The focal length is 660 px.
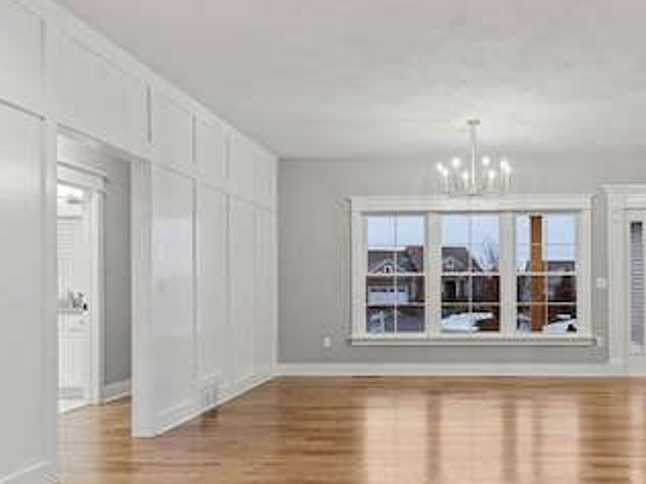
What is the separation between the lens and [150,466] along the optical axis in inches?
159

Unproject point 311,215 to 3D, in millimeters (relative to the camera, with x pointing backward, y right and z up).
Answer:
(-8011, -95, 303)

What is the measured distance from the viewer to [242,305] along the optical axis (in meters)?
6.80

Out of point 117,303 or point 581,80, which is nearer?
point 581,80

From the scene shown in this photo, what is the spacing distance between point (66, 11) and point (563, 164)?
5428 millimetres

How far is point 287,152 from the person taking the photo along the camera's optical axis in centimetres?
768

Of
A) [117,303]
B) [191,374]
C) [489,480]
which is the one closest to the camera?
[489,480]

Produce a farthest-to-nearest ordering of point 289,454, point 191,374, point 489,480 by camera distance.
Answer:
point 191,374
point 289,454
point 489,480

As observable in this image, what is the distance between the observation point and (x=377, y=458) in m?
3.95

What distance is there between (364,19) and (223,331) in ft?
11.3

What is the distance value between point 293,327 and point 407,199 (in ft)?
6.73

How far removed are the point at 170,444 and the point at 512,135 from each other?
14.0 ft

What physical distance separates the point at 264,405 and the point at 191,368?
2.64 feet

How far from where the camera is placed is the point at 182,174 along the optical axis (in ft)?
18.0

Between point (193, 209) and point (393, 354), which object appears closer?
point (193, 209)

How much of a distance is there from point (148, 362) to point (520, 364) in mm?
4354

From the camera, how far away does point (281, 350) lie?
26.2 feet

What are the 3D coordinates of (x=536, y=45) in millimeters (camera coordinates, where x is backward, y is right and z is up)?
(-4111, 1365, 1246)

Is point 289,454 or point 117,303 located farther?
point 117,303

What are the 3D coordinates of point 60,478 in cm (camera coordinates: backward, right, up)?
(-384, -142, -132)

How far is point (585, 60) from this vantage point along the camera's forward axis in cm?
432

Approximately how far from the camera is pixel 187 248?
18.0 ft

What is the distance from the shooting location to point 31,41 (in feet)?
12.1
